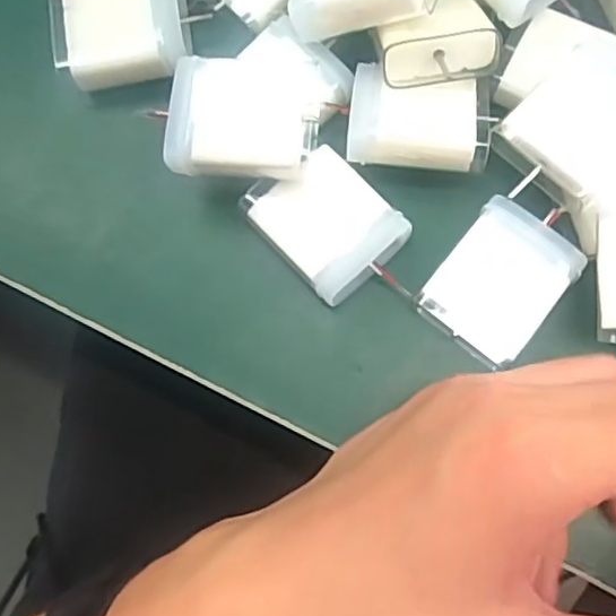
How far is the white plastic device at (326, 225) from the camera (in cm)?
25.8
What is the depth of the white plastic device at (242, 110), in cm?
25.2
